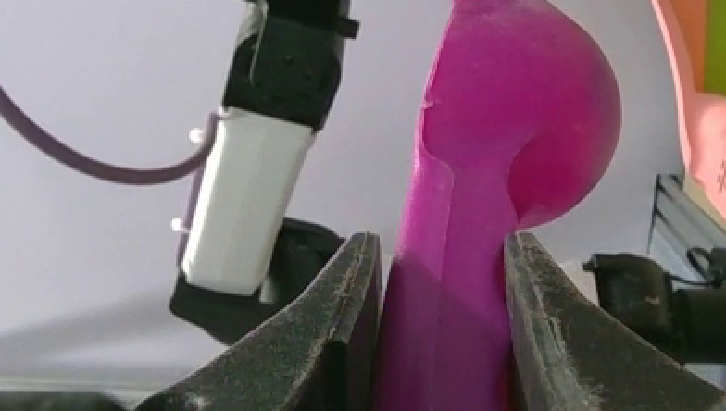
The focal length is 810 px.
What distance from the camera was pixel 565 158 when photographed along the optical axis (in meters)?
0.176

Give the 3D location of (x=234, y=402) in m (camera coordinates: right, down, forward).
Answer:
(-0.011, 0.018, 0.075)

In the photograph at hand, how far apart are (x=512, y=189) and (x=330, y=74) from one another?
0.273 m

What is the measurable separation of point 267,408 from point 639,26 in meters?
0.870

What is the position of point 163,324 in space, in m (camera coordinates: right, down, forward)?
(-0.229, 0.138, 0.979)

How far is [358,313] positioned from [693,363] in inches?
23.90

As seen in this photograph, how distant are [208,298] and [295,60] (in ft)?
0.724

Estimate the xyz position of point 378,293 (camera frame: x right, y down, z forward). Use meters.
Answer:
(0.003, 0.013, 0.121)

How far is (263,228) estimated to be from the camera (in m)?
0.530

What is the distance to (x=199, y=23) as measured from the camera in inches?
34.05

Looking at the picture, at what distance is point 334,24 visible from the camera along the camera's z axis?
399 mm

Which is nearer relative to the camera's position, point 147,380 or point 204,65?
point 204,65

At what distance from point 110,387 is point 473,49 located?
932 millimetres

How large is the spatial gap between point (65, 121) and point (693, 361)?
689 mm

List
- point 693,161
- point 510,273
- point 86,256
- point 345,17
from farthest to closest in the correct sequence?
point 86,256
point 693,161
point 345,17
point 510,273

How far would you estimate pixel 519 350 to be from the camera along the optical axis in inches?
4.06

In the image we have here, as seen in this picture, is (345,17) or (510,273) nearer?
(510,273)

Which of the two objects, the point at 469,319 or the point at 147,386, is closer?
the point at 469,319

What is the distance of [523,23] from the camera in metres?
0.185

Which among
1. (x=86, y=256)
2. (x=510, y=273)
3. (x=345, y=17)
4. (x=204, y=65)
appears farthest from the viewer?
(x=86, y=256)

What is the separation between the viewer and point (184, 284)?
566mm

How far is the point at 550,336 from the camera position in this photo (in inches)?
3.64

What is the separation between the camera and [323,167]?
935 millimetres
